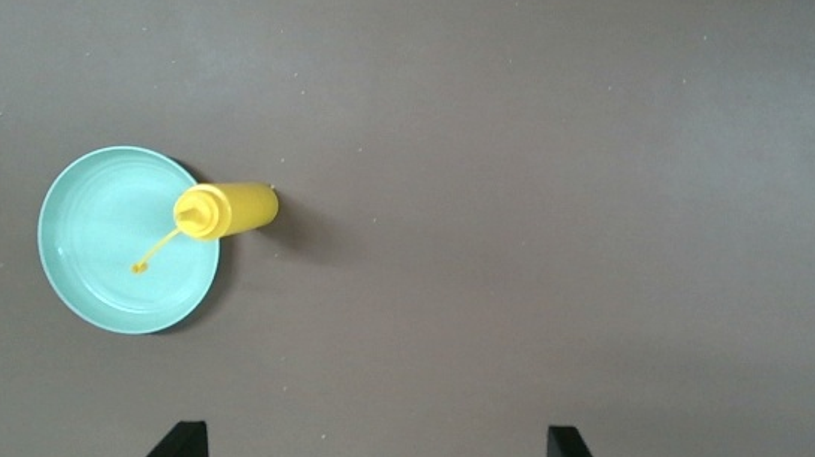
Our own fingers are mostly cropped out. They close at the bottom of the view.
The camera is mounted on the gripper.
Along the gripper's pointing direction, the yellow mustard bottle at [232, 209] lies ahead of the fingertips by 14.0 in.
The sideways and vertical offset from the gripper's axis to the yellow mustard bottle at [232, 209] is 6.0 in left and 1.4 in up.
